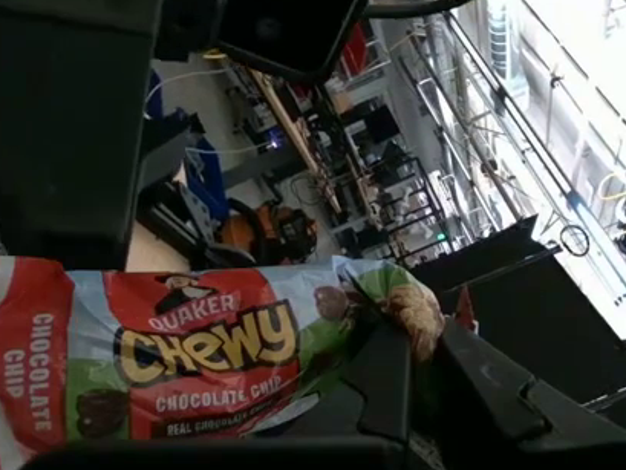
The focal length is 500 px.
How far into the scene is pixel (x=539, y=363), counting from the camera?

199.8 centimetres

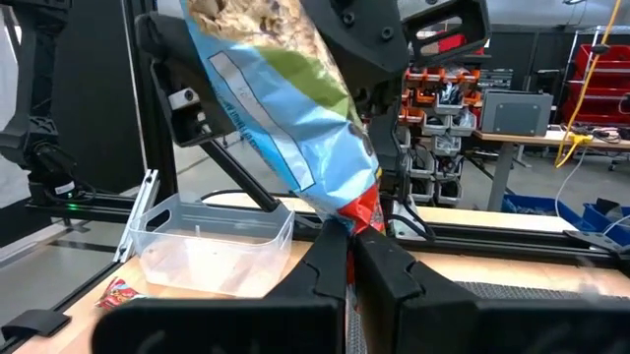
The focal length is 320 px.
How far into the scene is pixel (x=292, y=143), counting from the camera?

9.5 centimetres

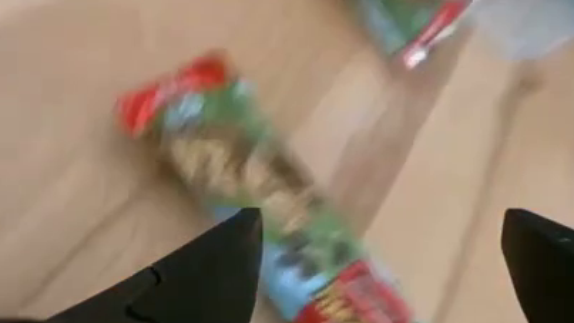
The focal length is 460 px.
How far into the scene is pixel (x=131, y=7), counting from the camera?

17.3 centimetres

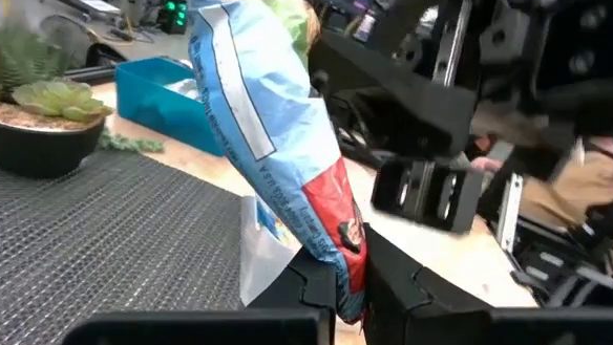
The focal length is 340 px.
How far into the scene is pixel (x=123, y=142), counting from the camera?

40.0 centimetres

